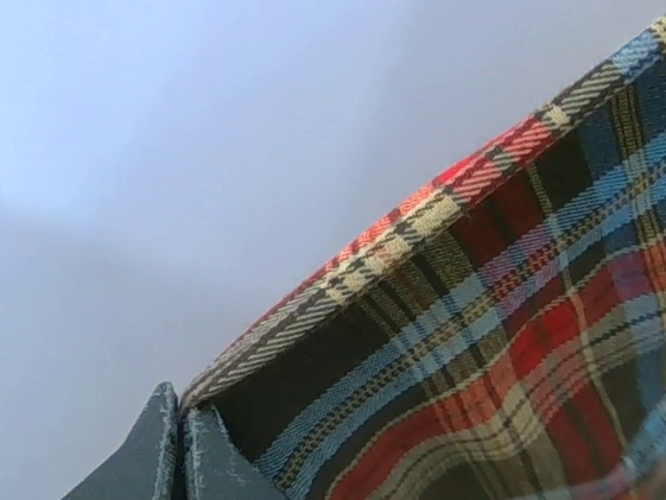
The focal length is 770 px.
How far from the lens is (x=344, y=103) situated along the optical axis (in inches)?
30.46

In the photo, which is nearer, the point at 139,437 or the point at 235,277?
the point at 139,437

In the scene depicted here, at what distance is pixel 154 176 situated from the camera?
0.714m

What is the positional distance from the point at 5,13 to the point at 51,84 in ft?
0.222

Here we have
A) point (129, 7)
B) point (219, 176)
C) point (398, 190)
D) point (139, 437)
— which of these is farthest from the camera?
point (398, 190)

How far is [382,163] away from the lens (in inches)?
32.20

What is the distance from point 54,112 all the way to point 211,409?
1.932ft

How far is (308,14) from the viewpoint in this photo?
2.374ft

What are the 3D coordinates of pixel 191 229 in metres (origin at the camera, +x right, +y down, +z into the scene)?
(-0.140, -0.020, 0.750)

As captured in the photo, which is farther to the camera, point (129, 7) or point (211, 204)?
point (211, 204)

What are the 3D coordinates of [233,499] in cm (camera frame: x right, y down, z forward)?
(-1.2, 3.0, 8.9)

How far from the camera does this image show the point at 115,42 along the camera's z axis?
0.655 meters

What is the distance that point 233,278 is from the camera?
79.2 cm

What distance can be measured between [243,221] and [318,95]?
140 mm

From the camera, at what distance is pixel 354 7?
2.435ft

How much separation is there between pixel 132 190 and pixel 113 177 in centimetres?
2.3

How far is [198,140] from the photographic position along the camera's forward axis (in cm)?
72.0

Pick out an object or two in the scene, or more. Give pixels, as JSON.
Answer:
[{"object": "cloth", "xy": [663, 269]}]
